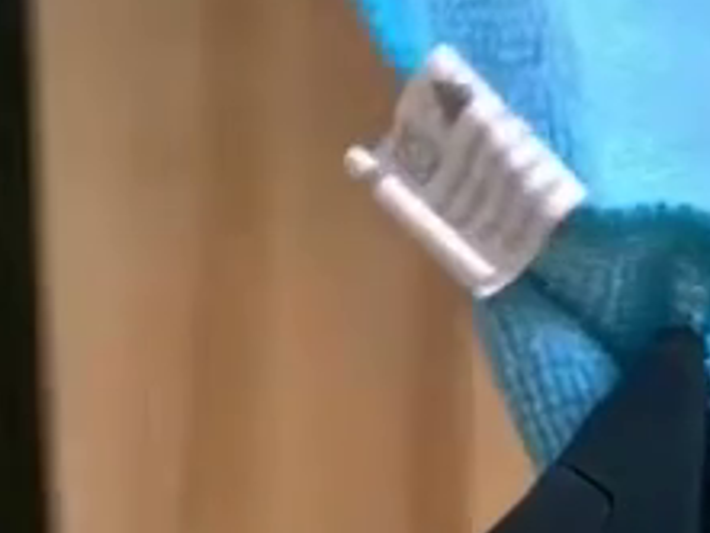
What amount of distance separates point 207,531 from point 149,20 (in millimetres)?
111

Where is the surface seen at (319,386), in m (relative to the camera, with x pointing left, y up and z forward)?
(0.006, -0.025, 0.232)

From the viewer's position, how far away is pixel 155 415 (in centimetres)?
24.6

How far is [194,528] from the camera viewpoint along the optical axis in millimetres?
249

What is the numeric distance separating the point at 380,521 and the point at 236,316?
2.13 inches

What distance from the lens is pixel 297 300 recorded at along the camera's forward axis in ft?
0.752

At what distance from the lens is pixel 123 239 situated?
23.9cm

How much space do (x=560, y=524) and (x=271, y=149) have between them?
16.6 cm

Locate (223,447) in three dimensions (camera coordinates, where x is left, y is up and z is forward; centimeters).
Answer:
(2.7, -3.9, 24.2)

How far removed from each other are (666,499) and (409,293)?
0.507ft

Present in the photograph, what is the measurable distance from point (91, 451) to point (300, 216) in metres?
0.073

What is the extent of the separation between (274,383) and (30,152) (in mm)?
71

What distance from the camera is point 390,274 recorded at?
0.221m

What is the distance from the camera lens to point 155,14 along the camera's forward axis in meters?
0.225

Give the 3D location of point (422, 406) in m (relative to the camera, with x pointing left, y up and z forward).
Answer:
(-0.015, -0.029, 0.226)

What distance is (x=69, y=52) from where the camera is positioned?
233 mm

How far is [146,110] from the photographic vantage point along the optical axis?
9.07 inches

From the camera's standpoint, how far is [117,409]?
0.815 ft
